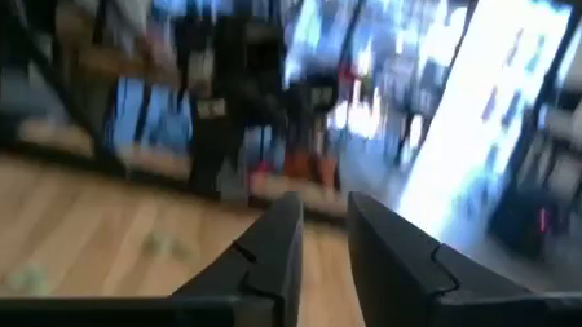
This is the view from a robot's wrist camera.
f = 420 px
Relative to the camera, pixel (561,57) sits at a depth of 3.96 m.
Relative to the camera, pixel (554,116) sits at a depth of 4.04 m.
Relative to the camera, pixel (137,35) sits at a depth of 1.87 m.
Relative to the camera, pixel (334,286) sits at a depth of 0.62 m.
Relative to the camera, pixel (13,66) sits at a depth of 0.64 m.
